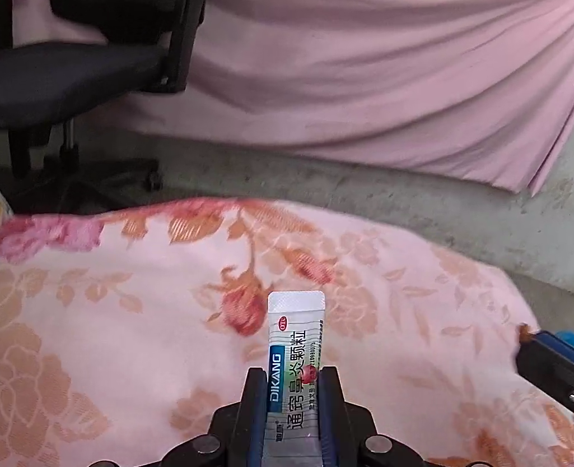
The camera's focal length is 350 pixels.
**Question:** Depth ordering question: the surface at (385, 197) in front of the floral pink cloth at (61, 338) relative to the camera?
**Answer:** nope

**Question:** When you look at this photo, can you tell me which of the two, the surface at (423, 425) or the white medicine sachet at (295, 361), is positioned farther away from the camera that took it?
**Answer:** surface at (423, 425)

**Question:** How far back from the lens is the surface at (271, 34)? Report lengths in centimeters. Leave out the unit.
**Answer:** 76.9

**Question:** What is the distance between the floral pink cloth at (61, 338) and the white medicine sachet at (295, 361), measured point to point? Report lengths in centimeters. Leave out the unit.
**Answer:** 9.7

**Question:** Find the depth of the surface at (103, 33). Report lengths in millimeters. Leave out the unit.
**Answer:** 679

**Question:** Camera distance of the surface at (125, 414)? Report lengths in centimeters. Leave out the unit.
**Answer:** 10.0

